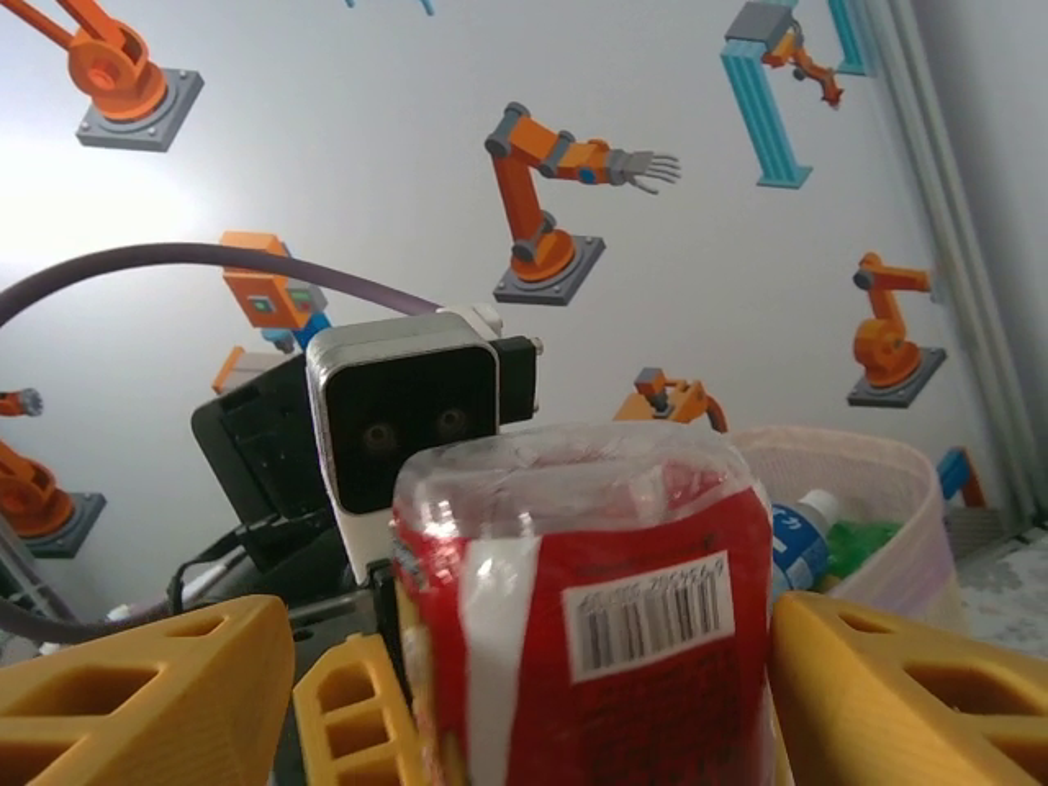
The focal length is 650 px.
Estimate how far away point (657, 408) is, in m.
0.707
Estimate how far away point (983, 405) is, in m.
0.746
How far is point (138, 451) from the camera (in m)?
0.651
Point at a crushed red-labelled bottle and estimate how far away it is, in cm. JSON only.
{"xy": [583, 565], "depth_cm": 7.8}
